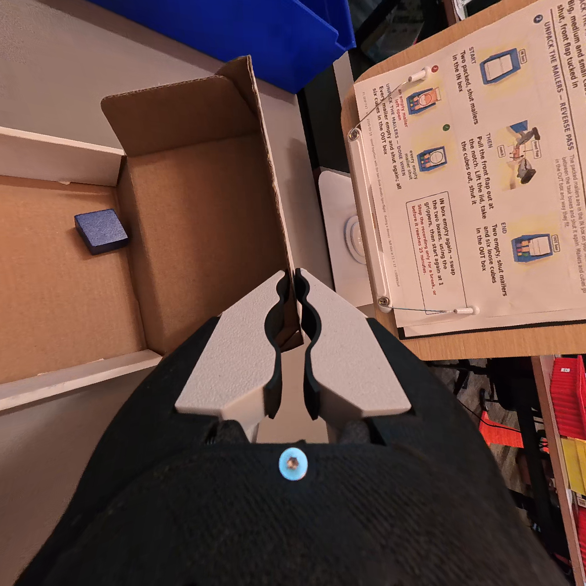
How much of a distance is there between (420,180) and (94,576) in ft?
1.07

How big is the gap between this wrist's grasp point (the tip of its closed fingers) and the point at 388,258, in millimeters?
171

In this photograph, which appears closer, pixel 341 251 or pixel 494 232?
pixel 494 232

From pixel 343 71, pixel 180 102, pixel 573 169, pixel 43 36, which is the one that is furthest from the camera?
pixel 343 71

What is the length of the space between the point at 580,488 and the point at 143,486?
202.6 centimetres

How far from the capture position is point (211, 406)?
0.210 ft

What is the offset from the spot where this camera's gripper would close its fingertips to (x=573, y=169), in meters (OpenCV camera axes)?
(0.252, -0.096, 0.069)

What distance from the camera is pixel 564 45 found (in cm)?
21.8

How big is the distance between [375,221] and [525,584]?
0.940 feet

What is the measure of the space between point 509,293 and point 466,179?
124 millimetres

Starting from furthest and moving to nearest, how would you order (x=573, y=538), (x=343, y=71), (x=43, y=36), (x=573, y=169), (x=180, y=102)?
(x=573, y=538), (x=343, y=71), (x=573, y=169), (x=43, y=36), (x=180, y=102)

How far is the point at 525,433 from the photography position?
1.31m

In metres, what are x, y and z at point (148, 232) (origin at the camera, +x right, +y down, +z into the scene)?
(-0.104, -0.044, 0.177)

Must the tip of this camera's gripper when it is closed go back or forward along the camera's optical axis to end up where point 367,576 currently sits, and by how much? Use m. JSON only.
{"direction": "back", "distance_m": 0.115}

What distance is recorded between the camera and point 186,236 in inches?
6.98

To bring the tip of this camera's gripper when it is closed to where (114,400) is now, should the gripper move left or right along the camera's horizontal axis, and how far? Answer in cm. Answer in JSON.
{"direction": "left", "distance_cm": 14.4}

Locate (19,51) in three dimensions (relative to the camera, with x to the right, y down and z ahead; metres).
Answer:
(-0.209, -0.184, 0.188)

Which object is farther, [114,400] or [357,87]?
[357,87]

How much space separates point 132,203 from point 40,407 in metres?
0.16

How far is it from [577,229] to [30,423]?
46.7 cm

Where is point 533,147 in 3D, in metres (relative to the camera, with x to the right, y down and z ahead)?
(0.225, -0.136, 0.230)

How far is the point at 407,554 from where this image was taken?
0.128 ft

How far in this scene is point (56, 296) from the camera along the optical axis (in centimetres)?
18.2

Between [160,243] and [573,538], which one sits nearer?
[160,243]

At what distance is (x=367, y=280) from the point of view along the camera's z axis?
0.44m

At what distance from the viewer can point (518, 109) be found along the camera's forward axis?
232 mm

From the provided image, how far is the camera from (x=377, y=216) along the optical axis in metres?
0.28
